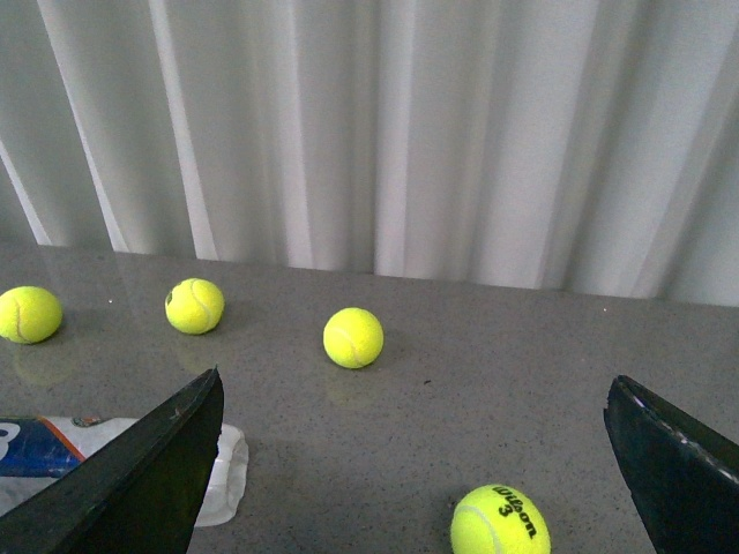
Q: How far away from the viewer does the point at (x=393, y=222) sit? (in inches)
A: About 26.4 in
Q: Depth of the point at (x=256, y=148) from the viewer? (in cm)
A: About 66.7 cm
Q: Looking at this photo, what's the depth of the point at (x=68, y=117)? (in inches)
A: About 25.1 in
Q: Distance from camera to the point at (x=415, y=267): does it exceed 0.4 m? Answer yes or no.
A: Yes
